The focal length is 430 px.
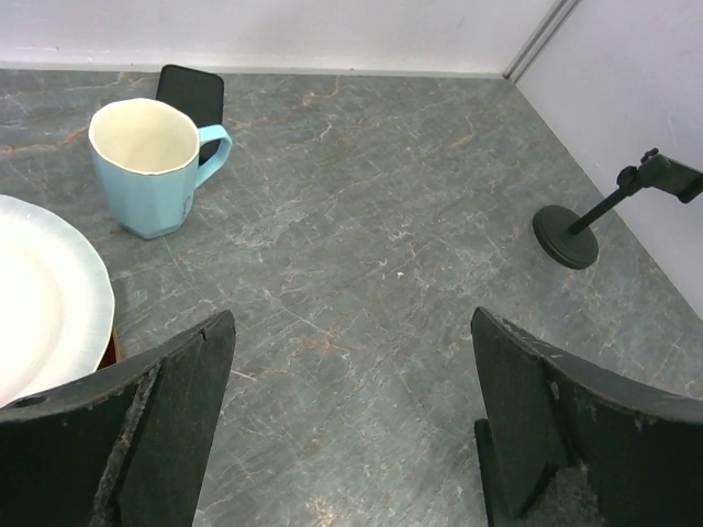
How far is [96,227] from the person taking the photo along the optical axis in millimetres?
406

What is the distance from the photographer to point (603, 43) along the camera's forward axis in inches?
30.25

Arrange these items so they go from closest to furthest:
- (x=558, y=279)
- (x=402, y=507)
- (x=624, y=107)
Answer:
(x=402, y=507)
(x=558, y=279)
(x=624, y=107)

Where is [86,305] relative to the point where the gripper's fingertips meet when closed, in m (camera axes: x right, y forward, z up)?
(-0.198, 0.164, -0.012)

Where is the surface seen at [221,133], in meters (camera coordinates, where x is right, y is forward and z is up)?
(-0.125, 0.394, 0.121)

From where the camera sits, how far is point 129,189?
34.1cm

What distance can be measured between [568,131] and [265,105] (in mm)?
603

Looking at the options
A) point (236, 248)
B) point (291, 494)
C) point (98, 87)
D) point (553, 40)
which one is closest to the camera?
point (291, 494)

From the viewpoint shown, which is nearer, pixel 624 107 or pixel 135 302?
pixel 135 302

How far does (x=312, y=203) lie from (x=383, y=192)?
0.107m

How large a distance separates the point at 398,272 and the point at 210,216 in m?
0.220

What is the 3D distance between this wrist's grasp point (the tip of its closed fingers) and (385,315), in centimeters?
32.9

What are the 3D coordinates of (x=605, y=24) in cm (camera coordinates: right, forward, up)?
(44.2, 75.9, 42.8)

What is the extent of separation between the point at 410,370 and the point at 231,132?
1.166 ft

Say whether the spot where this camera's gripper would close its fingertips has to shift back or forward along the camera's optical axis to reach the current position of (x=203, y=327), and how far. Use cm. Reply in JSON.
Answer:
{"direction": "back", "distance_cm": 2.5}

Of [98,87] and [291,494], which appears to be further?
[98,87]

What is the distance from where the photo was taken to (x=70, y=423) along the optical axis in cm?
6.5

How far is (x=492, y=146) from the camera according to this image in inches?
28.70

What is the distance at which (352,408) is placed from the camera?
408 mm

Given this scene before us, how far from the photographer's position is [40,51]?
0.486 metres

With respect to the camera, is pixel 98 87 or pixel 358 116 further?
pixel 358 116

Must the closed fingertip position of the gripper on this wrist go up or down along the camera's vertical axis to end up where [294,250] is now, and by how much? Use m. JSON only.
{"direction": "up", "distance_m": 0.034}

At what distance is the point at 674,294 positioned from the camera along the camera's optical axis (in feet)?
2.304

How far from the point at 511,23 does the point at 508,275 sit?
0.528 metres

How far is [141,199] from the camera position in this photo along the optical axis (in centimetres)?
35.0

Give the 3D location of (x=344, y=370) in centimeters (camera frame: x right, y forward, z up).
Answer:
(-1.3, 42.5, -10.4)
